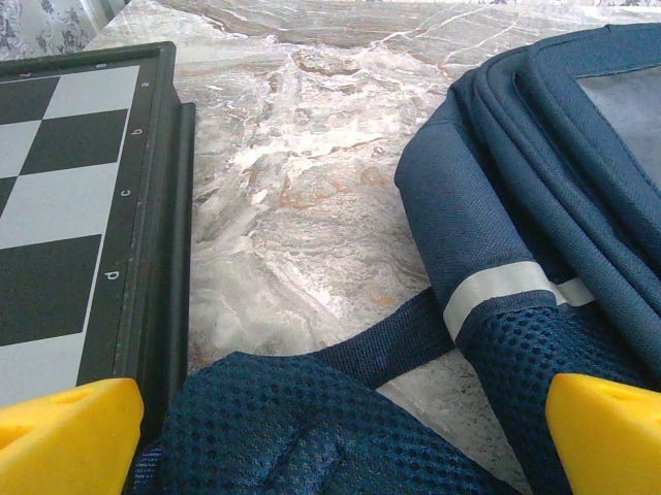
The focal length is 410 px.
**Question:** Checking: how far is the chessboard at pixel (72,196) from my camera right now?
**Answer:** 15.9 centimetres

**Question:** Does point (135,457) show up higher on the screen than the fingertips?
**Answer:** no

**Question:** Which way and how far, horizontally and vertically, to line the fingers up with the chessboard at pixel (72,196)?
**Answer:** left: 10.7 centimetres, up: 2.2 centimetres

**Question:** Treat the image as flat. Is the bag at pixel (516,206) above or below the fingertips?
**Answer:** above

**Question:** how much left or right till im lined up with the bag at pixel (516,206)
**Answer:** right: 6.7 centimetres

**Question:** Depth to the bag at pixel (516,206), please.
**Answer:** 15.4 centimetres

